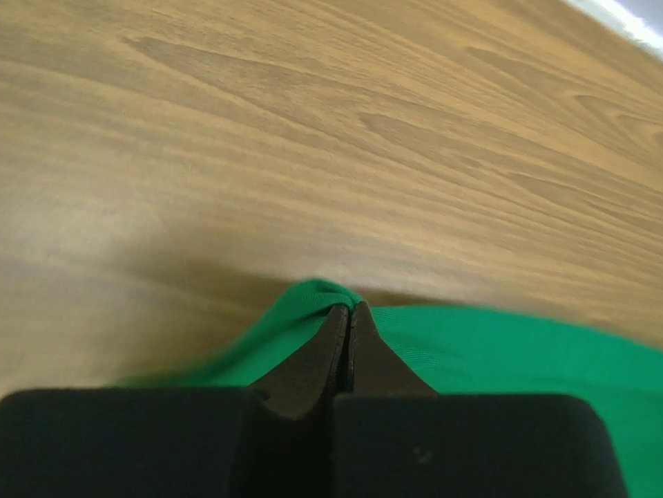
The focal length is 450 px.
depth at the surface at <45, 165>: 21.2 cm
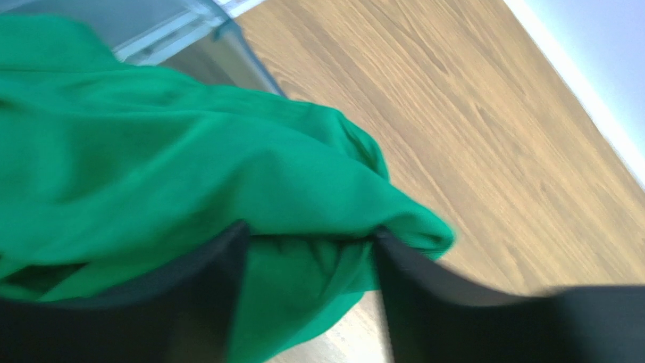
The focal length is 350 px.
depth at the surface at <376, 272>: 12.8 cm
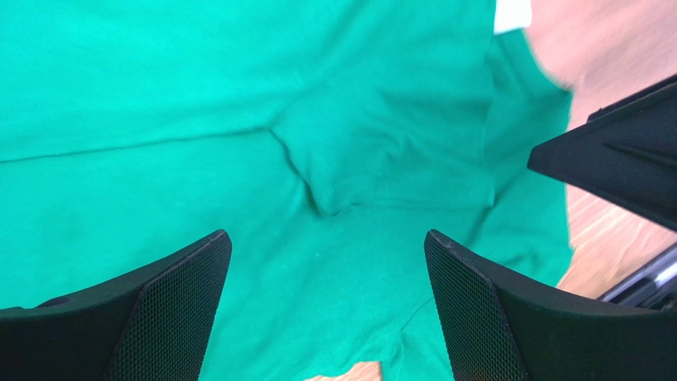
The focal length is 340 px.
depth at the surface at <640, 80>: 32.5 cm
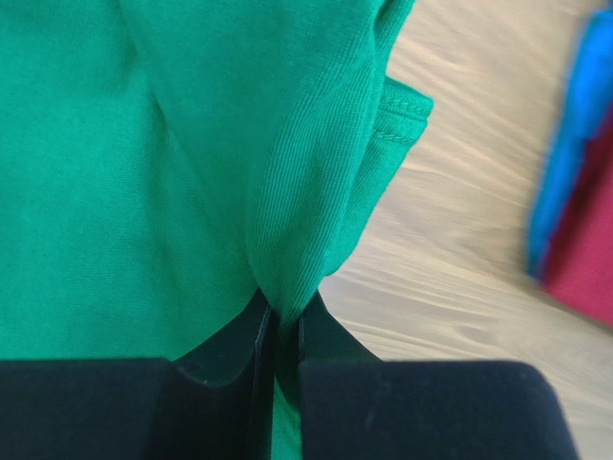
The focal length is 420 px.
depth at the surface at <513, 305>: 32.1 cm
